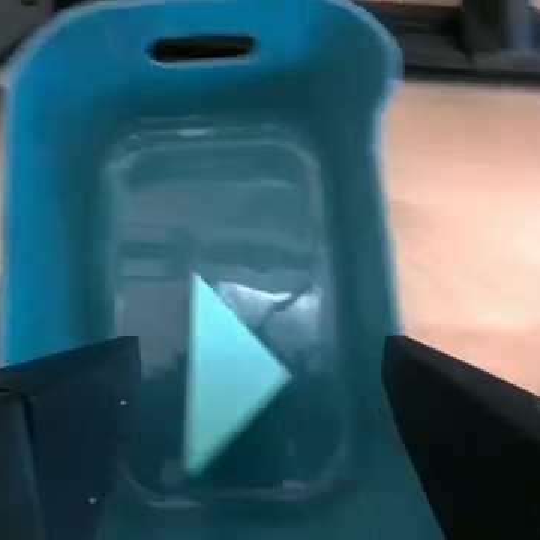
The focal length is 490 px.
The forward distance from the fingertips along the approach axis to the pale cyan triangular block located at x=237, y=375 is 0.04 metres.
